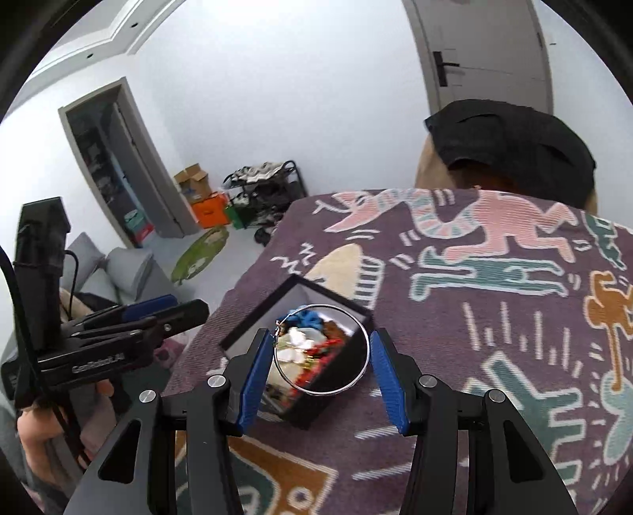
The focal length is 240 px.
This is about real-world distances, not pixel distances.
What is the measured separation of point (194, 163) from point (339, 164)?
1.50m

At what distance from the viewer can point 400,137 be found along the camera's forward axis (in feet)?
4.44

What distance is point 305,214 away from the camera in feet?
1.51

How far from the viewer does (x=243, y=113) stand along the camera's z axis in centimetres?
153.9

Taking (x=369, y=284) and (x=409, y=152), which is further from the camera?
(x=409, y=152)

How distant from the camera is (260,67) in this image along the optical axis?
122.8 cm

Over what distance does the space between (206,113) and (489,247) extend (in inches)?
88.10

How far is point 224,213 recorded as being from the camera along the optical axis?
2.25 meters

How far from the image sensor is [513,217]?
294 millimetres

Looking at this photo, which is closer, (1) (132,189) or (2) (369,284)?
(2) (369,284)

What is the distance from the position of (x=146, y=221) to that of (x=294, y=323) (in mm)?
3692

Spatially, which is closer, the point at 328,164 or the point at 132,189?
the point at 328,164

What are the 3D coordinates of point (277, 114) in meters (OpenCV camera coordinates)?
(-0.308, -1.151, 1.485)

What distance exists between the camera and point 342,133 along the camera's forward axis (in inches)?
57.82

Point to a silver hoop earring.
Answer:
(366,337)

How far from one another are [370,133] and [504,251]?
144.6 centimetres

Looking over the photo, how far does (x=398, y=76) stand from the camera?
3.460 feet

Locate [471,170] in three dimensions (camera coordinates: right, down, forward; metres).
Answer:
(0.352, -0.237, 0.452)
